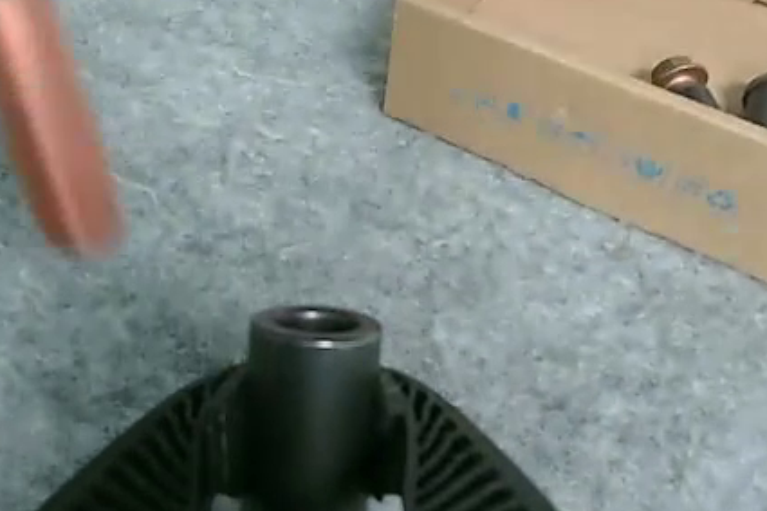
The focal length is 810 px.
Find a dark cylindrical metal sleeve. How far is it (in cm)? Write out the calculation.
Location: (311, 390)
Opposite edges: (244, 440), (368, 451)
Apparent span = √((368 - 244)² + (451 - 440)²) = 124 px
Actual span ≈ 1.8 cm
Distance from the camera = focal length × actual span / apparent span = 810 × 1.8 / 124 = 11.8 cm
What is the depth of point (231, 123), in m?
0.282
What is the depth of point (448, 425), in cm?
11.3
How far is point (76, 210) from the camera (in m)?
0.087
